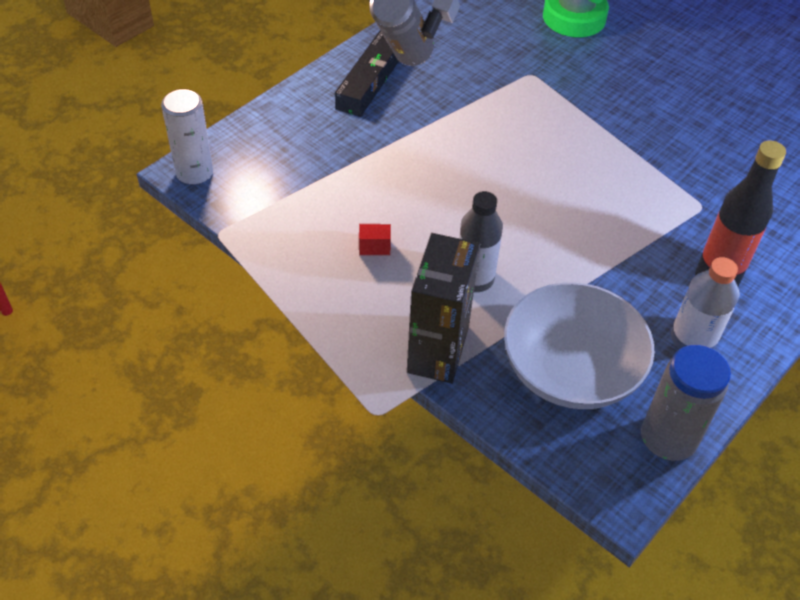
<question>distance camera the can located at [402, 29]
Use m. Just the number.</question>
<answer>1.2</answer>
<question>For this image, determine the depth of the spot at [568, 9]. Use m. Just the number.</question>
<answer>1.6</answer>
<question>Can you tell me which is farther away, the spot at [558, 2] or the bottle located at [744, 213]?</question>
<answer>spot at [558, 2]</answer>
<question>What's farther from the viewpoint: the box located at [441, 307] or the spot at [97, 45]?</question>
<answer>spot at [97, 45]</answer>
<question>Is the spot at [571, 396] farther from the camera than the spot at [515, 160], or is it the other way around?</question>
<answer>spot at [515, 160]</answer>
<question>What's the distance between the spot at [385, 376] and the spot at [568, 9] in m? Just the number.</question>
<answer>0.8</answer>
